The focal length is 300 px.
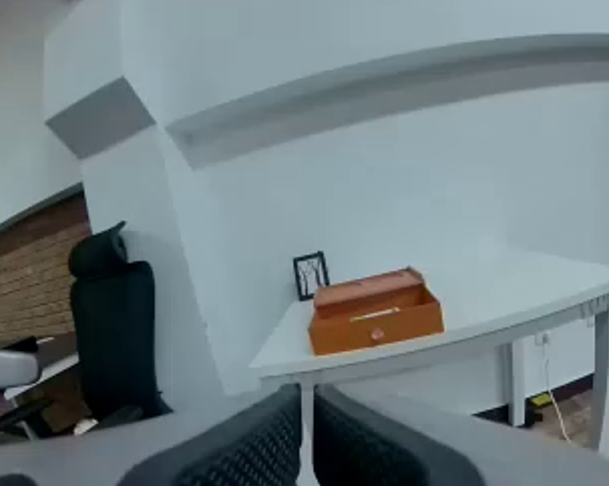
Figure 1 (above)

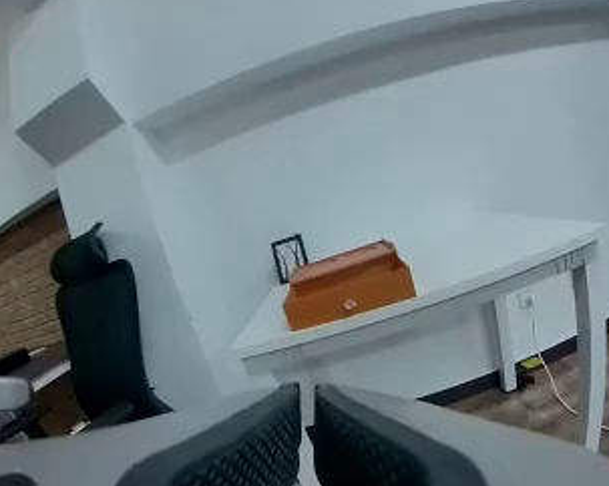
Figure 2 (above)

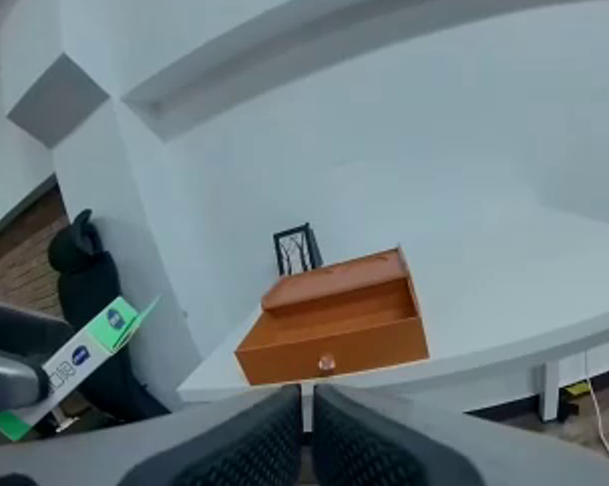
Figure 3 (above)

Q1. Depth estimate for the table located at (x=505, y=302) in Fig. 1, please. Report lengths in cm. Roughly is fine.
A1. 56 cm.

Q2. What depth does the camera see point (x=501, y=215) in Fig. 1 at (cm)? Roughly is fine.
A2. 105 cm.

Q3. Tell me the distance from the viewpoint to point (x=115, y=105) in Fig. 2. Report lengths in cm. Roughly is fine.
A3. 95 cm.

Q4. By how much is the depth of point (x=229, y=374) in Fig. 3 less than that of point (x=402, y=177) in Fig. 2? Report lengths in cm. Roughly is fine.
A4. 65 cm.

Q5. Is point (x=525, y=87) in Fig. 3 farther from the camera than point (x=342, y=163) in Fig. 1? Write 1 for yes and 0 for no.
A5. 0

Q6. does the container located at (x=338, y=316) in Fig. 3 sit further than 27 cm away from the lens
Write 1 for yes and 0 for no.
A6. 1

